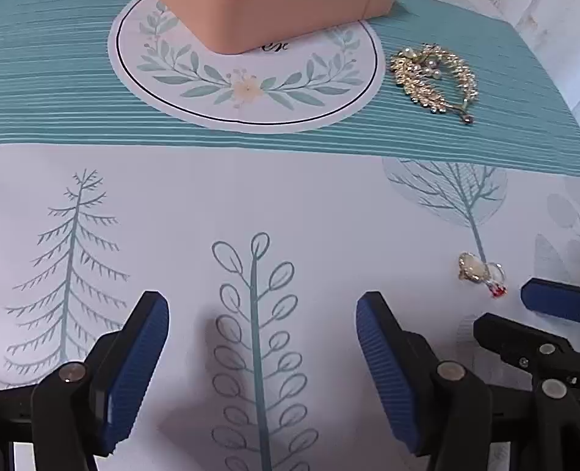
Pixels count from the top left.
closer: the red bead @ (499, 290) or the spot at (218, 289):
the spot at (218, 289)
z offset the spot at (328, 46) from the spot at (113, 90):
2.1 inches
the pink tray @ (274, 13) depth from viewpoint:
8.4 inches
nearest pick (the spot at (369, 151), the spot at (257, 313)):
the spot at (257, 313)
viewer distance to the spot at (475, 132):
9.5 inches
lens-to-spot at (246, 253) distance:
6.7 inches
